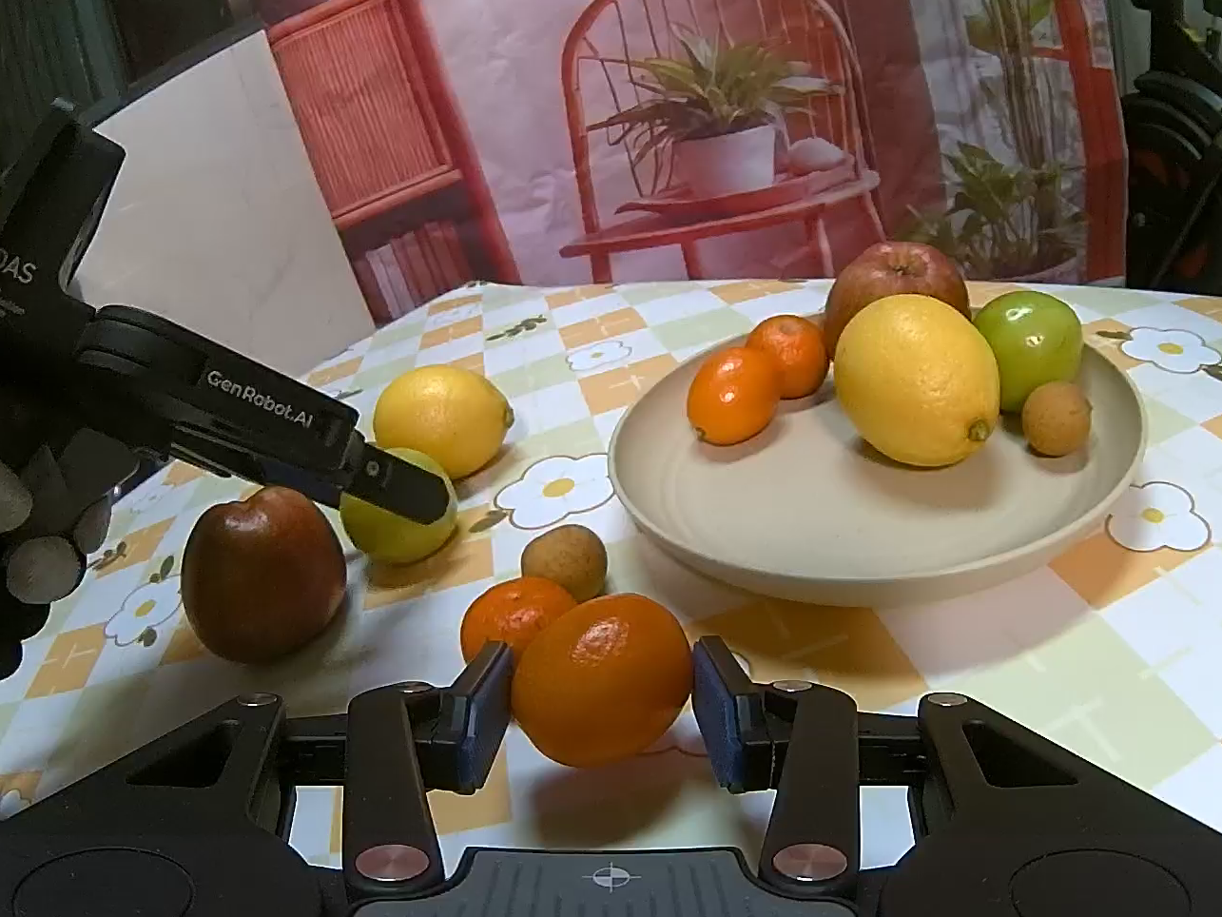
Operator: I'd like to know the width of the orange @ (600,684). A rough figure will do. Say it as you would aloud.
Robot: Thirty-six millimetres.
Operator: Length of the straight line joining the small brown fruit @ (1055,418) and the apple @ (897,267)? A rough figure will do. Say it as you would aloud.
Robot: Ninety millimetres.
